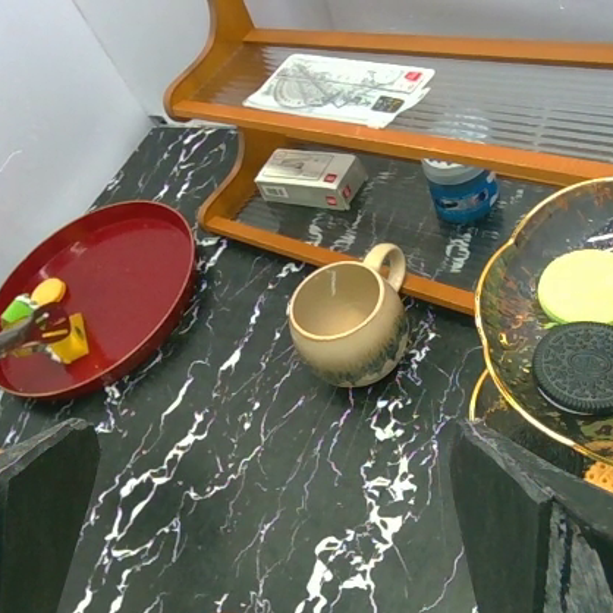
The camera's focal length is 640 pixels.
depth check: moving the cookie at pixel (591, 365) to the red tray at pixel (120, 255), does it go closer to the camera or farther from it?
farther
To get the red tray at pixel (120, 255) onto the cookie, is the required image direction down or up?
down
To get the cookie over to the red tray at pixel (120, 255), would it have to go right or left in the image?
left
Quick one: in the image, is the cookie right of the tan mug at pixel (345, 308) or left of it?
right
is the tan mug too wide for a gripper opening of 0.05 metres? (yes/no)
Yes.
